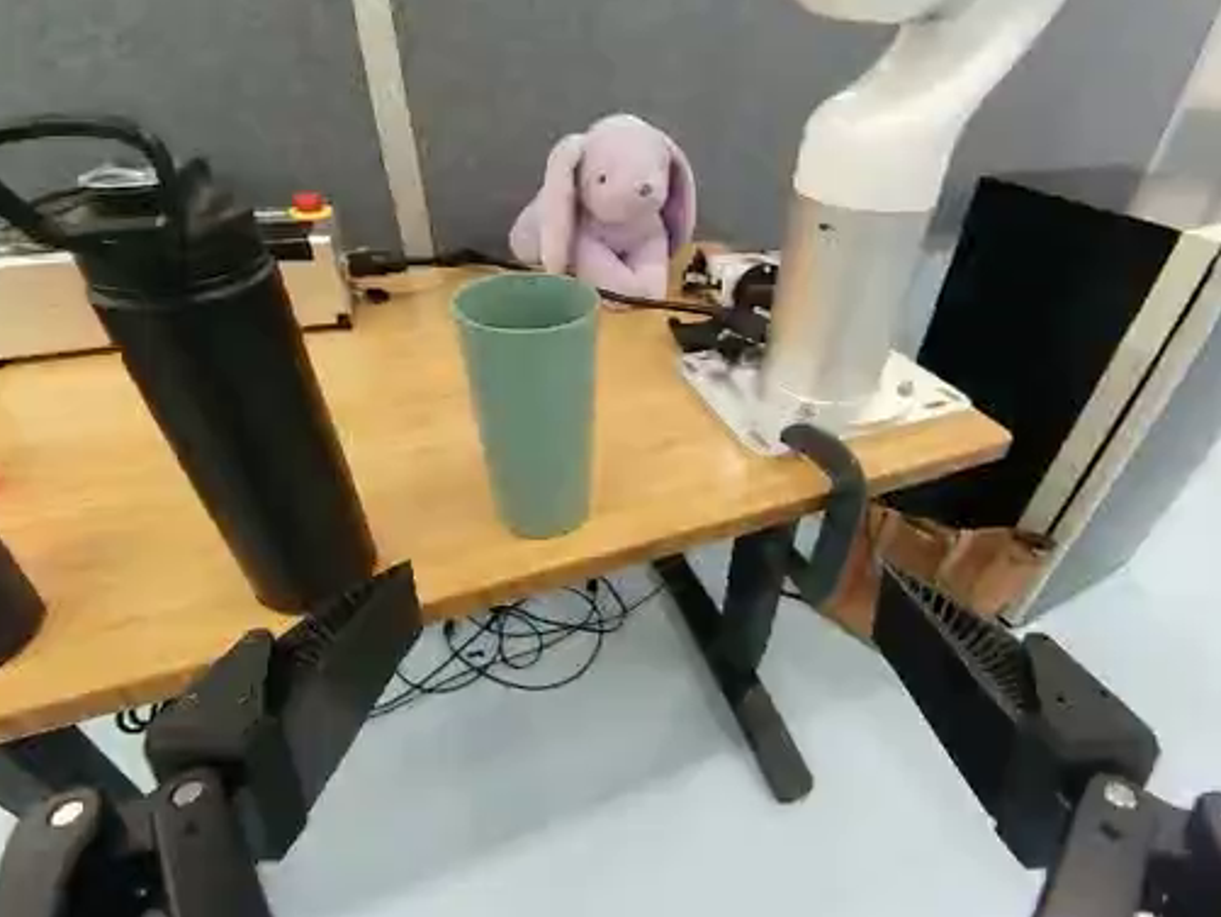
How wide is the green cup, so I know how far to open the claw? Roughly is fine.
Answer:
0.07 meters.
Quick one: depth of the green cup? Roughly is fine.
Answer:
0.33 meters.
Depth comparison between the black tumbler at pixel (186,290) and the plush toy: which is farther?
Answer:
The plush toy.
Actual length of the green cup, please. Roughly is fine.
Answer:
0.18 meters.
